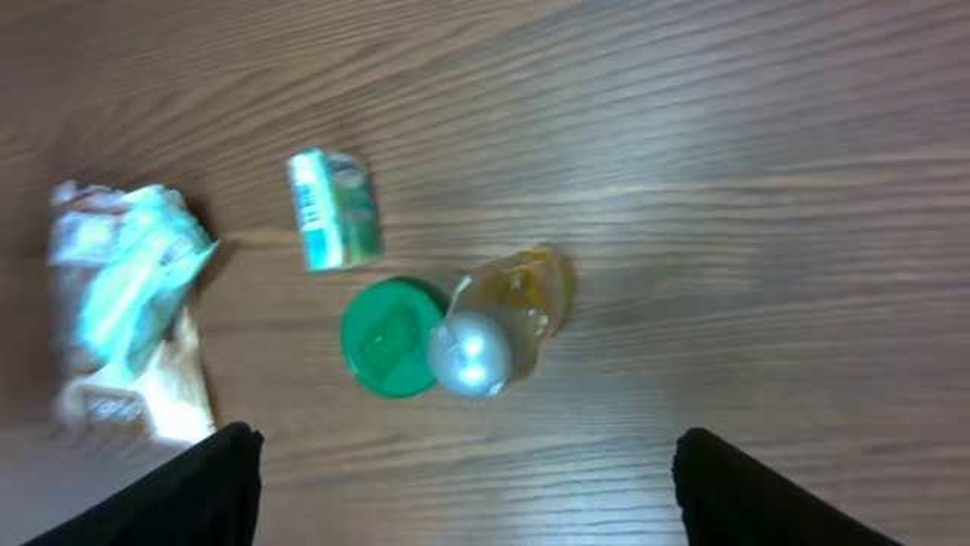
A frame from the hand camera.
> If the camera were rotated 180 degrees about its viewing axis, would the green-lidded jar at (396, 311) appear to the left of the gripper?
No
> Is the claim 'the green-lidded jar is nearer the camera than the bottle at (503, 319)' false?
Yes
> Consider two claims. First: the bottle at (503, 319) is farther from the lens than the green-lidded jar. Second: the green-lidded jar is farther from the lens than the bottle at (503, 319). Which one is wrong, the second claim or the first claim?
The first claim
